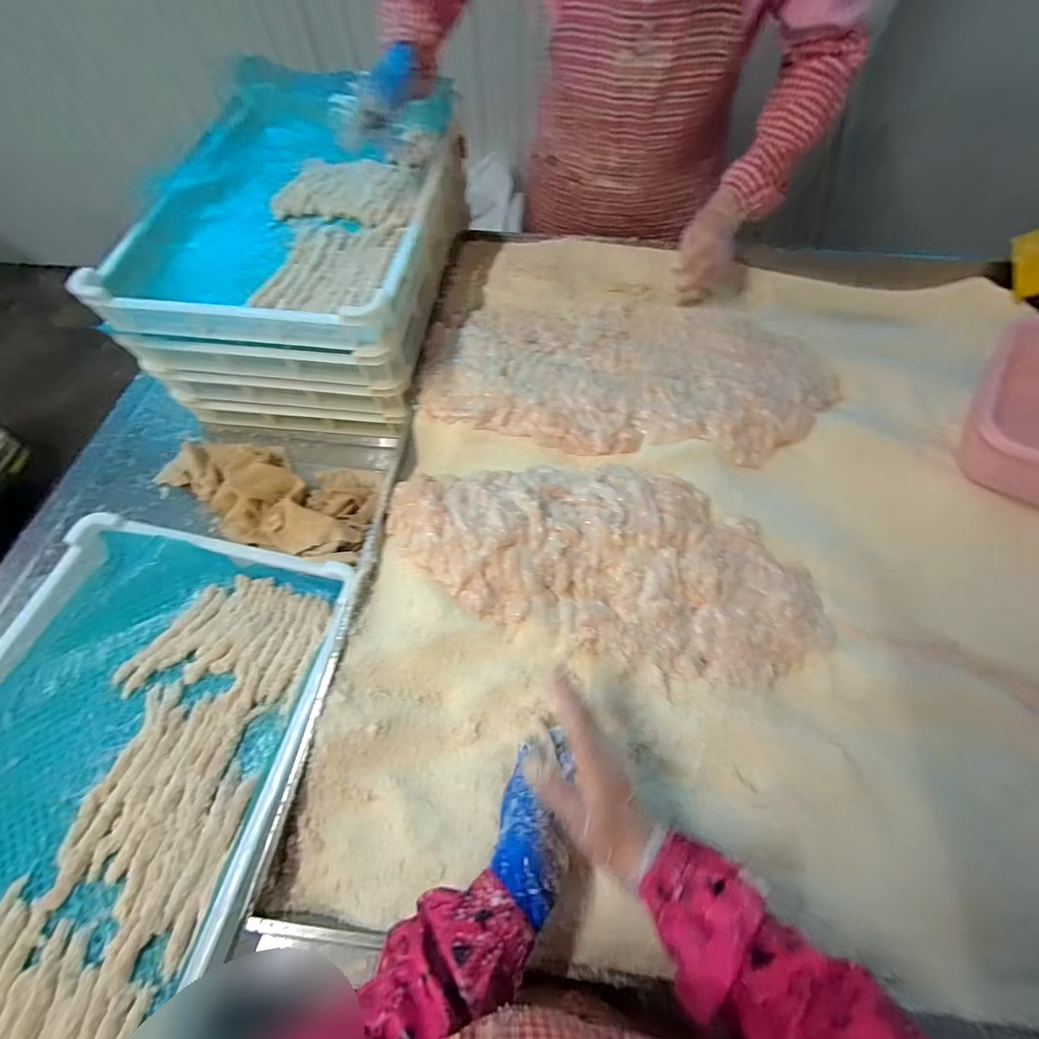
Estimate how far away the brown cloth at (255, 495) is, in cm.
64.8
